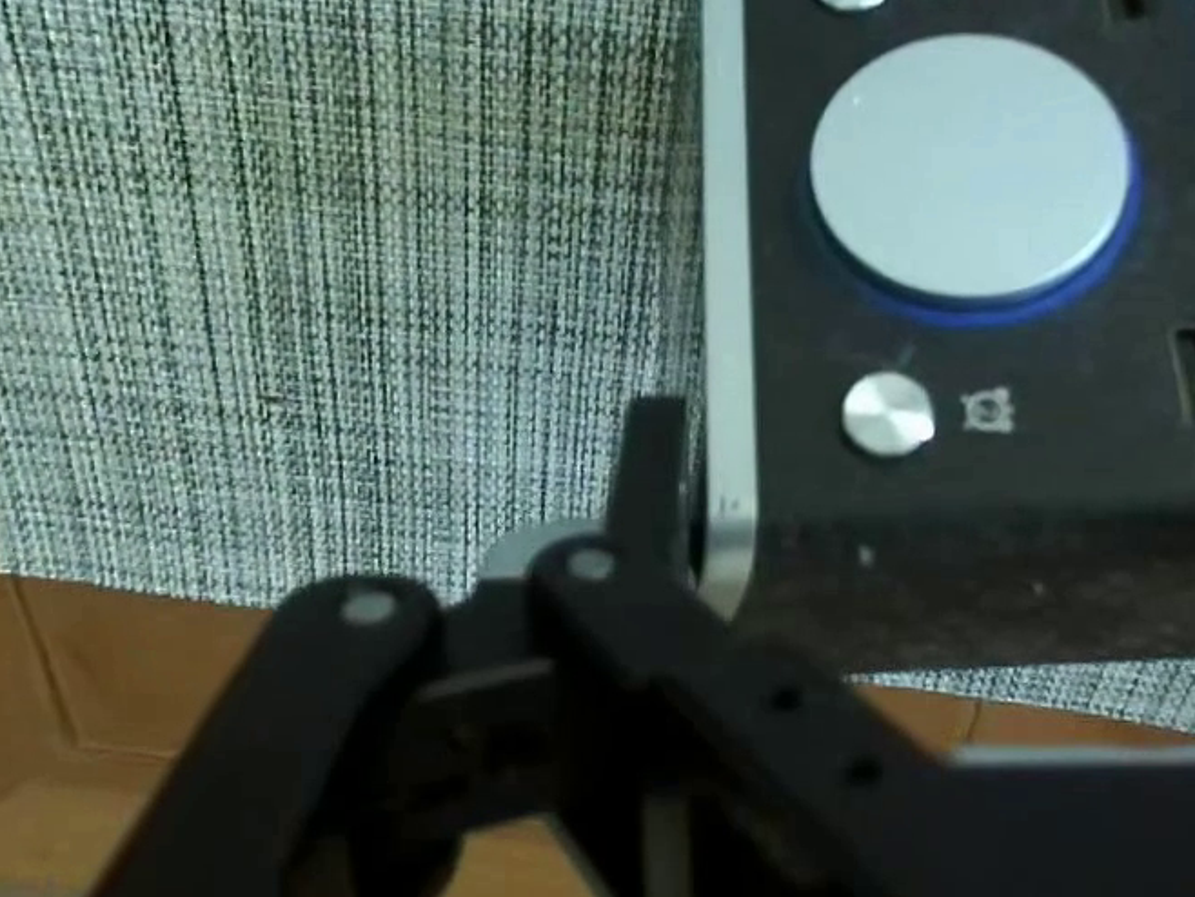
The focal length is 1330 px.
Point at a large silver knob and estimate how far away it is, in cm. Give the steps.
Pixel: (972, 167)
Edge pixels: (811, 149), (1131, 183)
Span in the image = sqrt((1131 - 811)^2 + (183 - 149)^2) = 322 px
Physical span ≈ 3.7 cm
Depth = focal length * physical span / span in the image = 1330 * 3.7 / 322 = 15.3 cm
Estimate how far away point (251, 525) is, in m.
0.331
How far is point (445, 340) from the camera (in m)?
0.291
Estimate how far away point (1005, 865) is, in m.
0.074
